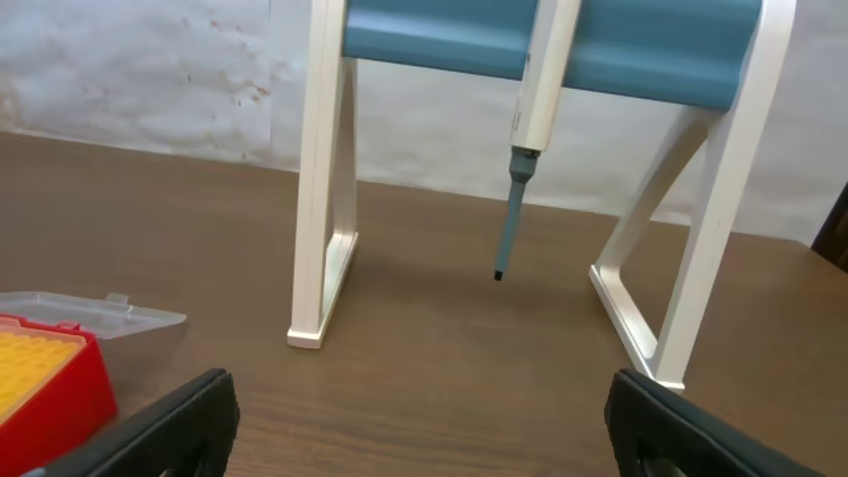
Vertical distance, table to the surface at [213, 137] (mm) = 36
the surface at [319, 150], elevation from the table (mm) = 148
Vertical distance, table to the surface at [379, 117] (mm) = 95
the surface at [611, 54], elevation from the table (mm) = 231
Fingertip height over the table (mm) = 174
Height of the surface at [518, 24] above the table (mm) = 240
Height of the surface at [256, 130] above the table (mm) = 54
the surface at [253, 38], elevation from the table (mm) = 174
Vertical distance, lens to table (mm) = 250
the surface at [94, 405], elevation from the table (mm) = 30
